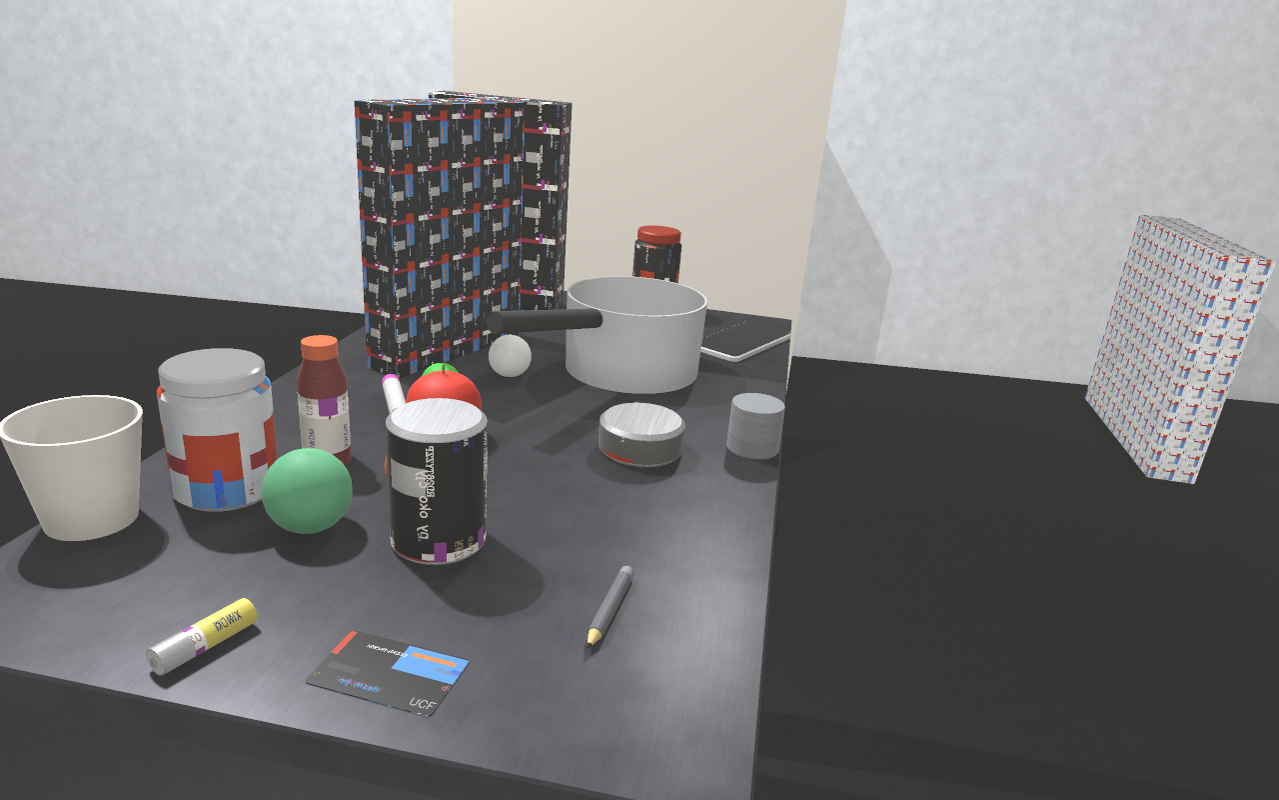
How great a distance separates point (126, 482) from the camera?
655mm

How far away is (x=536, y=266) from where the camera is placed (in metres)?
1.233

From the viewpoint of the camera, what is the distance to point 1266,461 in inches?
130.63

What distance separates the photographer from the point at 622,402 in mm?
975

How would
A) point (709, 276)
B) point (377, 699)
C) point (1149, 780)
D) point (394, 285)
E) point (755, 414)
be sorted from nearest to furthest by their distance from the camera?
point (377, 699) < point (755, 414) < point (394, 285) < point (709, 276) < point (1149, 780)

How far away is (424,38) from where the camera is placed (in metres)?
3.632

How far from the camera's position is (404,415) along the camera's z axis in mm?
639

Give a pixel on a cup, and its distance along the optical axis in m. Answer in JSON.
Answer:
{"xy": [78, 472], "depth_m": 0.621}

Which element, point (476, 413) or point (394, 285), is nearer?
point (476, 413)

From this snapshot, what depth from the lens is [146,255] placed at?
4.098 m

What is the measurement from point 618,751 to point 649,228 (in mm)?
884

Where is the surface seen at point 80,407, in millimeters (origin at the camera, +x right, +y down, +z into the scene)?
(-442, 6, 681)

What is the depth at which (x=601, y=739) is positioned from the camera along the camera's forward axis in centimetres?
50.6

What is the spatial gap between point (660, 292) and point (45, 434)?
685 millimetres

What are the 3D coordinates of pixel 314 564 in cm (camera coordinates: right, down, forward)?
(-24.3, 12.3, 64.5)

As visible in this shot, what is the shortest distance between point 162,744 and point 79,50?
340.1 cm

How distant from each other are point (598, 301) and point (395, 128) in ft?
1.102

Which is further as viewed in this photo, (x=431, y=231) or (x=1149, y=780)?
(x=1149, y=780)

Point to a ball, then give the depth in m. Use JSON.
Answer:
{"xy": [307, 491], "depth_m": 0.646}
